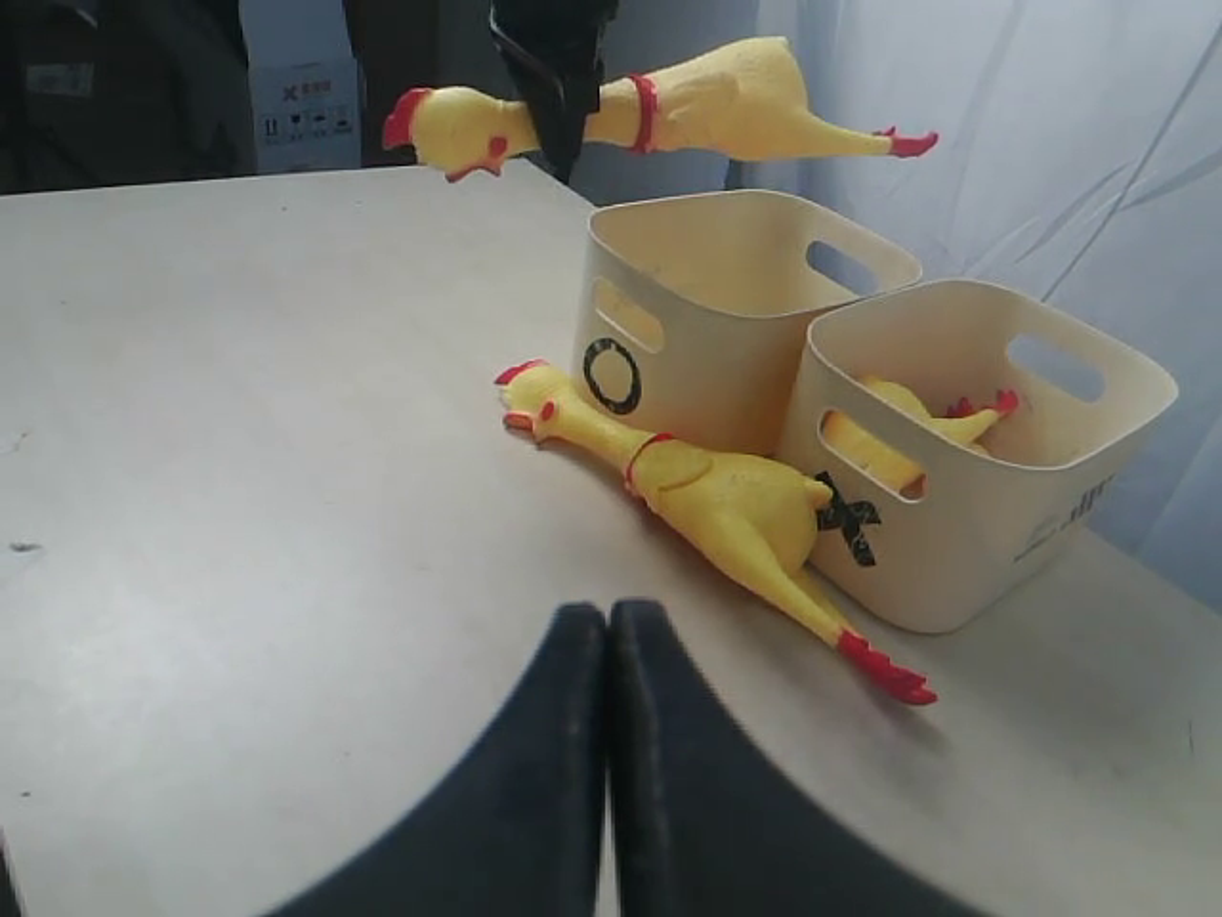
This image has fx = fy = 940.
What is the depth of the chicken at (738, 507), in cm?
58.0
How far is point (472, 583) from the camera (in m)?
0.56
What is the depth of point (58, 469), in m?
0.58
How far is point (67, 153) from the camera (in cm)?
154.6
